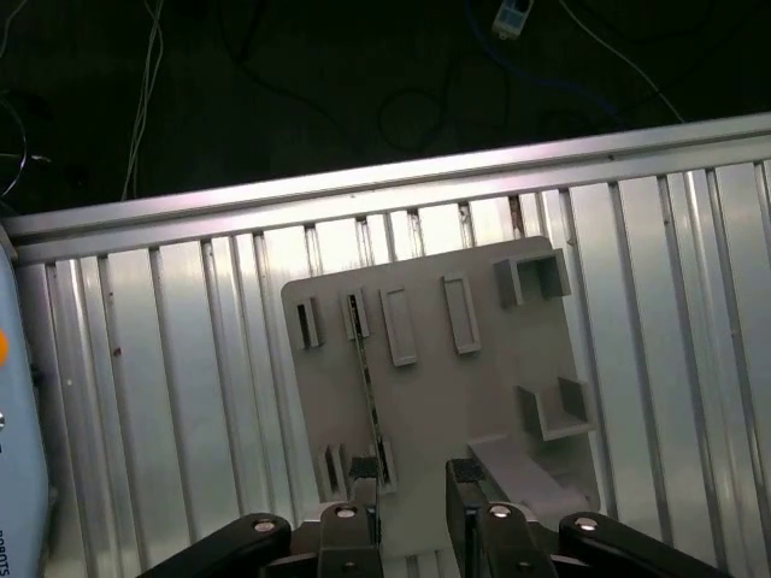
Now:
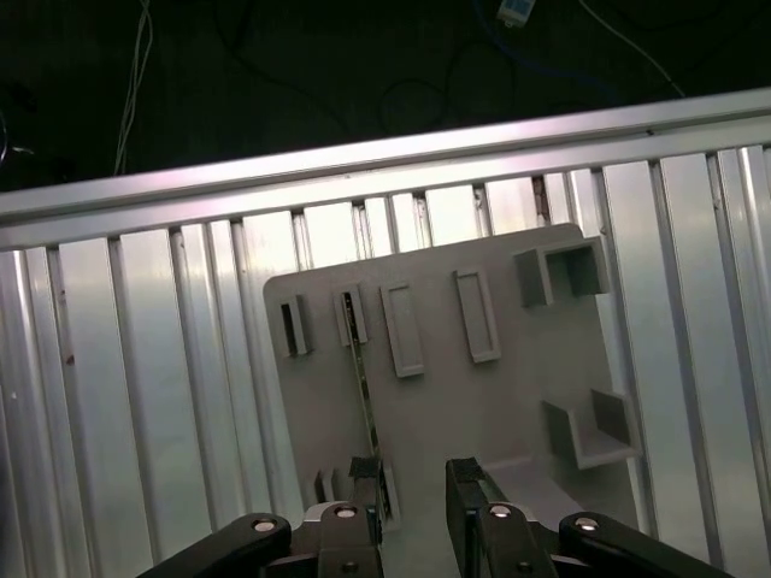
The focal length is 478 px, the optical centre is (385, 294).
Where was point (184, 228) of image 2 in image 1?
[214, 240]
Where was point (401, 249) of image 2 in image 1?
[398, 258]
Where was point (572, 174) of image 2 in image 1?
[543, 193]
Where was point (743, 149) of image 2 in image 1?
[689, 173]
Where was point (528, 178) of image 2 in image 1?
[505, 198]
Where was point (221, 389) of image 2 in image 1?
[245, 376]
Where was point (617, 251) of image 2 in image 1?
[581, 258]
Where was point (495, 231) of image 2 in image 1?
[477, 243]
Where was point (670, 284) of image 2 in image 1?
[626, 288]
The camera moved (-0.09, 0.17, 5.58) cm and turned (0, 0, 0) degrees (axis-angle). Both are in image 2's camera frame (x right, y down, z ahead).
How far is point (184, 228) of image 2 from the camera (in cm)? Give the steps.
In image 1: (214, 240)
Lens distortion: small
Corrected for the turn = (214, 240) rotated by (0, 0, 0) degrees = (214, 240)
Parallax in x = 214 − 184 = 30 px
Pixels from centre = 214 − 385 = -171 px
Depth = (focal length × move right − pixels from centre × move ahead) / parallax = (478 × (-0.09) − (-171) × 5.58) / 30 = (-43.02 − (-954.18)) / 30 = 911.16 / 30 = 30.4 cm
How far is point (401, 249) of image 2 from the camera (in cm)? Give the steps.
In image 1: (398, 258)
Lens distortion: small
Corrected for the turn = (398, 258) rotated by (0, 0, 0) degrees = (398, 258)
Parallax in y = 258 − 249 = 9 px, too small to triangulate
Depth by eye ≈ 31.0 cm
